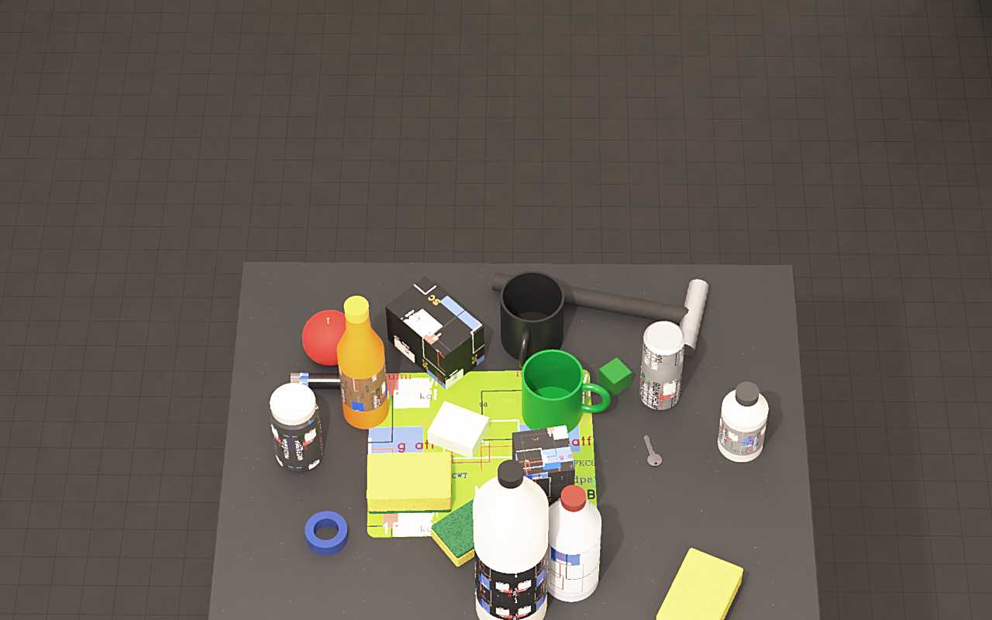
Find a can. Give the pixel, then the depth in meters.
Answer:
[662,365], 2.989 meters

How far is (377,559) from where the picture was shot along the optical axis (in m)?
2.944

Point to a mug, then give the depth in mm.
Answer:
(556, 391), 3087 mm

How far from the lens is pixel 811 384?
410.4 cm

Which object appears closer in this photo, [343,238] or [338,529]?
[338,529]

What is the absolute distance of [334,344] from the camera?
3.072m

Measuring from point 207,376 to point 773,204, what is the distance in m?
1.096

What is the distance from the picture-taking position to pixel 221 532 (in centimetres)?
297.1

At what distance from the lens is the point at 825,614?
3834 mm

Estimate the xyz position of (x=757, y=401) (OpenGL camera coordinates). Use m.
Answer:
(0.331, -0.115, -2.953)

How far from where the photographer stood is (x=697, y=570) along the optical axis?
9.471 feet

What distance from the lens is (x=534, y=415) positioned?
3.024m

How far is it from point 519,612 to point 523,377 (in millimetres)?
328

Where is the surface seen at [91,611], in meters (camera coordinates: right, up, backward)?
(-0.666, -0.497, -3.847)

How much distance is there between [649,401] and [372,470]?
14.92 inches

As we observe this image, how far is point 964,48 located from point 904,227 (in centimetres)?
47.5

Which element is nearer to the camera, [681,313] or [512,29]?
[681,313]

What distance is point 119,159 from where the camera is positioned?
4425 millimetres

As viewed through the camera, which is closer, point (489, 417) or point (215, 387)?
point (489, 417)
